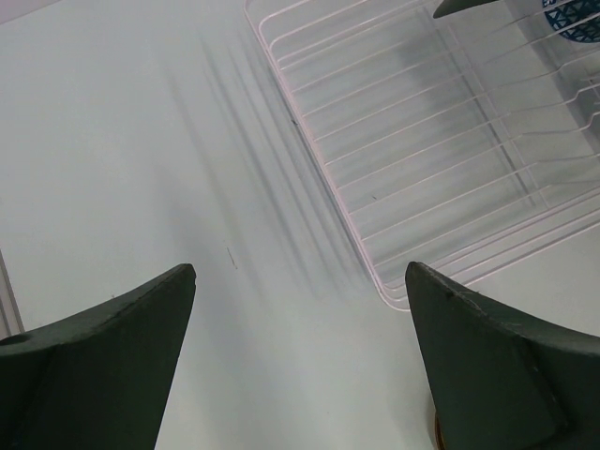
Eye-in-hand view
What's the approach-axis offset to the rack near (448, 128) from the fingertips? (Unit: centimetres) Return JSON.
=> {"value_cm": 27}
How far forward of the tool tip is the small blue-patterned bowl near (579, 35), along the tool axis? (Unit: centimetres) Return JSON.
=> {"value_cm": 32}
From the jaws, how far left or right is the rack? (Unit: centimetres) Return JSON. Positive means left.
=> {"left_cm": -17}
